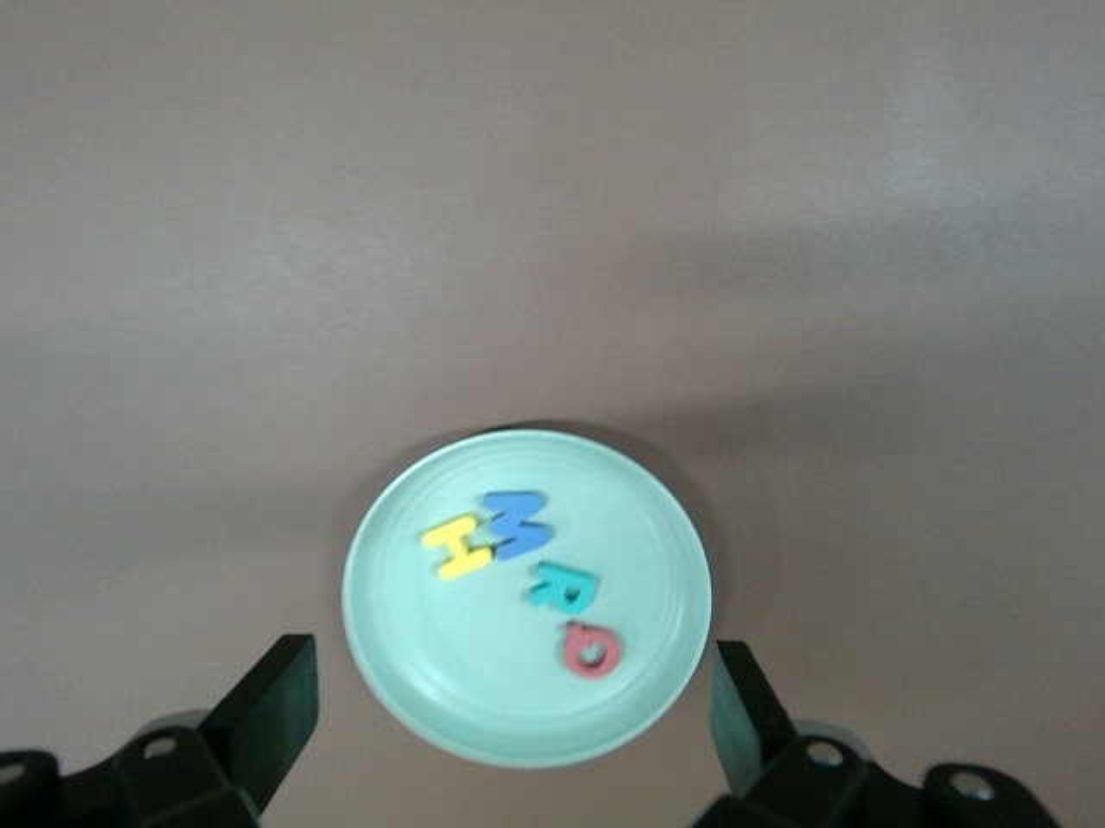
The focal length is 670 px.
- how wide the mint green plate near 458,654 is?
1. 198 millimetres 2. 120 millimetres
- 1. 198 millimetres
